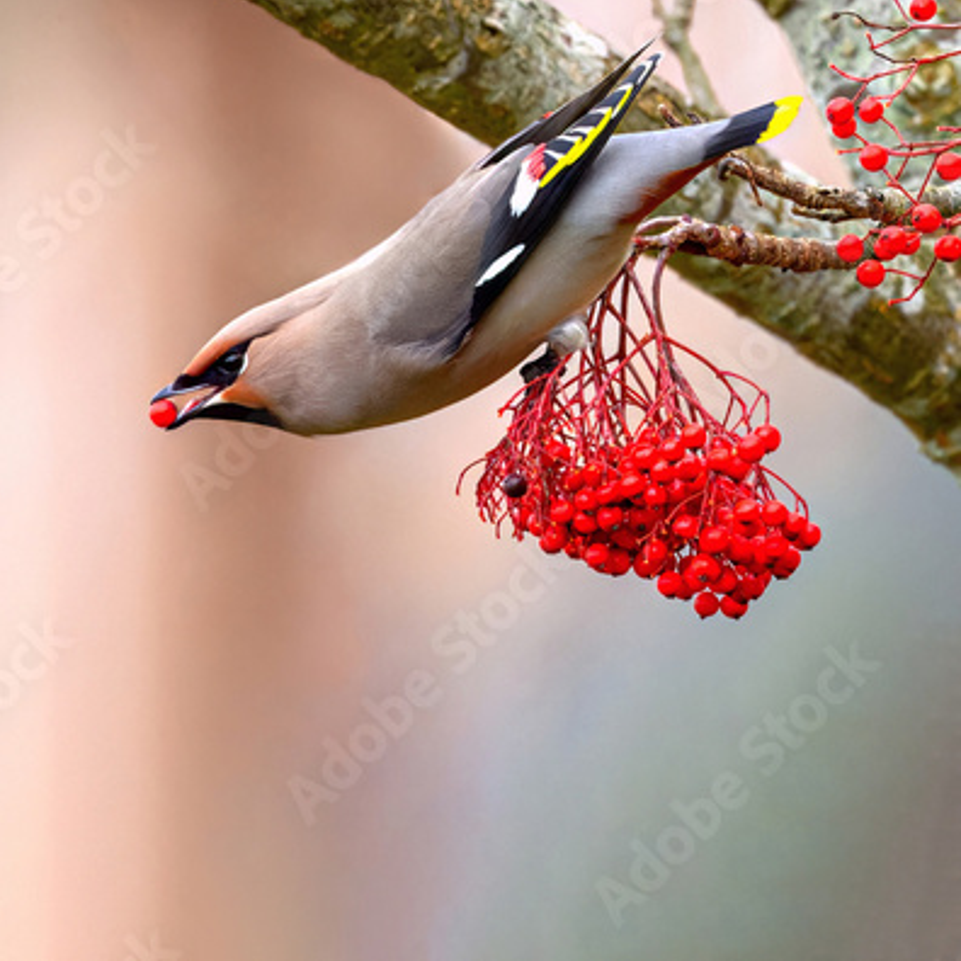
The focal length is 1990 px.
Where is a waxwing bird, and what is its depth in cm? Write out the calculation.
Pixel: (464, 273)
Opposite edges: (163, 423), (799, 98)
Size in the image = sqrt((799 - 163)^2 + (423 - 98)^2) = 714 px
Real size ≈ 18.7 cm
Depth = focal length * real size / size in the image = 1990 * 18.7 / 714 = 52.1 cm
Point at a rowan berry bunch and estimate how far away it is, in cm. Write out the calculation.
Pixel: (646, 464)
Opposite edges: (535, 379), (787, 576)
Size in the image = sqrt((787 - 535)^2 + (576 - 379)^2) = 320 px
Real size ≈ 8.1 cm
Depth = focal length * real size / size in the image = 1990 * 8.1 / 320 = 50.4 cm
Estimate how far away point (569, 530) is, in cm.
50.6
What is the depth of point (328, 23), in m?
0.602
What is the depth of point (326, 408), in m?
0.514
